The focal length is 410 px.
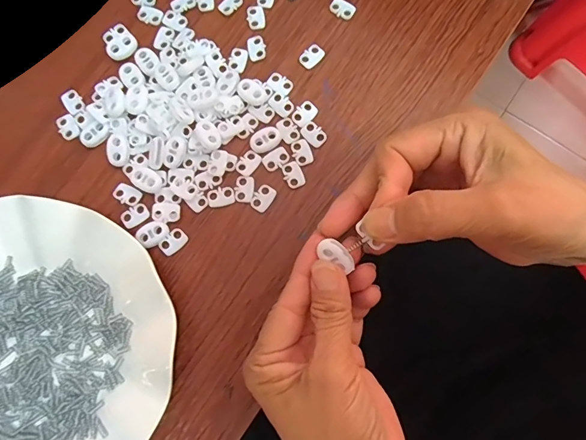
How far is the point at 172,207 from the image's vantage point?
27.8 centimetres

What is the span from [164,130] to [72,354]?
158 millimetres

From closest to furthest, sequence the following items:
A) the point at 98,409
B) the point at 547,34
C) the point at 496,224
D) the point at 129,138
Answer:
the point at 496,224 → the point at 98,409 → the point at 129,138 → the point at 547,34

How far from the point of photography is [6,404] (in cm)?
25.4

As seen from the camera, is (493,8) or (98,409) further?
(493,8)

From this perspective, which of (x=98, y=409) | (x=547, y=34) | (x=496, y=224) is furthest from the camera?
(x=547, y=34)

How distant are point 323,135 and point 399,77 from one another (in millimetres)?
74

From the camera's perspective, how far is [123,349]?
0.838 ft

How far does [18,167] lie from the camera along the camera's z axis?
29.6cm

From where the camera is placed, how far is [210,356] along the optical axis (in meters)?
0.26

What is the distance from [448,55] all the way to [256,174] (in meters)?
0.17

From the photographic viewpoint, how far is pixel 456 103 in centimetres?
30.1

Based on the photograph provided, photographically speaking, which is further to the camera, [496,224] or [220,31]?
[220,31]

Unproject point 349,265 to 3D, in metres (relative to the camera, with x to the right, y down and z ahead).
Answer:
(0.030, 0.024, 0.215)

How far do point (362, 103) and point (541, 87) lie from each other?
74.8 cm

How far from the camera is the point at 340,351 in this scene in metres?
0.20

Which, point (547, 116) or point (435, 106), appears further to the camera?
point (547, 116)

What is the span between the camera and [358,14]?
30.9cm

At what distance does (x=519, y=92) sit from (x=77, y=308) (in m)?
0.91

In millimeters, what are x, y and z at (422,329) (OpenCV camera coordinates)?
(128, 109, 404)

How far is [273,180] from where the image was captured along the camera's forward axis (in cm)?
28.5

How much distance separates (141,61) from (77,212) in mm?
121

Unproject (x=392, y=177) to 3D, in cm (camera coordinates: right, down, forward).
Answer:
(5.0, -2.1, 20.5)
